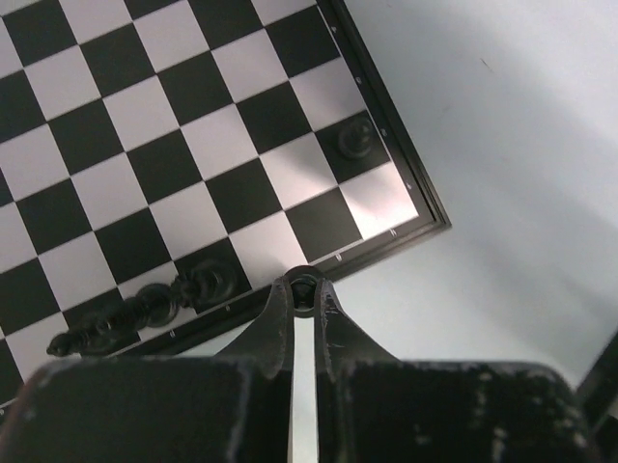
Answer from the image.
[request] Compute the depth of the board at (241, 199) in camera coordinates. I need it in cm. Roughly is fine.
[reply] 22 centimetres
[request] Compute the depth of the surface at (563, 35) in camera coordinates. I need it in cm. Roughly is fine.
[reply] 25 centimetres
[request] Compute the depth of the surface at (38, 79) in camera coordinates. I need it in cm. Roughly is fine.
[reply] 22 centimetres
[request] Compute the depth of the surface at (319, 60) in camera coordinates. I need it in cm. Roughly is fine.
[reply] 23 centimetres
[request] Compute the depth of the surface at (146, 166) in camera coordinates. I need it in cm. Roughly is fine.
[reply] 22 centimetres
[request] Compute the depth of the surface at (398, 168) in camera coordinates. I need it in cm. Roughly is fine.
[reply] 23 centimetres
